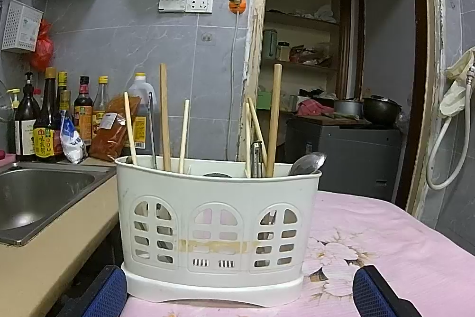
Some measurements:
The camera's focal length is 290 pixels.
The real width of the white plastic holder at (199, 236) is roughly seventeen centimetres.
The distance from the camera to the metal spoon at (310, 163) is twenty-six centimetres.
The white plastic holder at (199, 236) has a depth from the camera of twenty-four centimetres.
